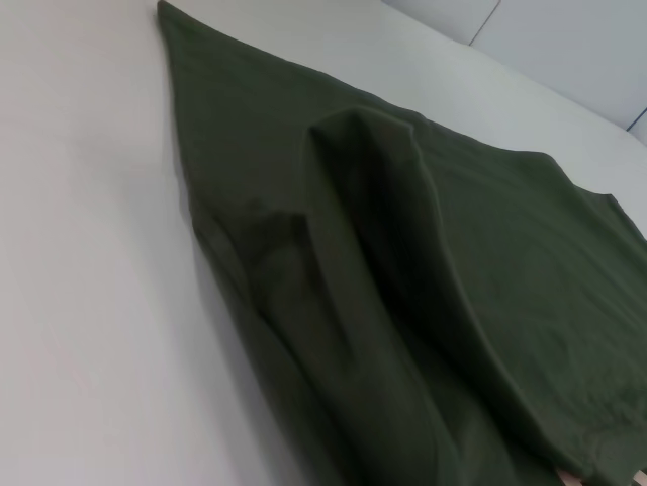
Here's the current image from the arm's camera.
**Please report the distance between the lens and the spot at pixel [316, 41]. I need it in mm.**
588 mm

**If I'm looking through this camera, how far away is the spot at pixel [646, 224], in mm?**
716 mm

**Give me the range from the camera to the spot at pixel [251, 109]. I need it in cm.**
40.7 cm

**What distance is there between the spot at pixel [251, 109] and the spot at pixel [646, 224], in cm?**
52.7 cm

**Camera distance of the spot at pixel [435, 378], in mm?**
286 mm

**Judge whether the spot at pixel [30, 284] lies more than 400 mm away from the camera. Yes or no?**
No

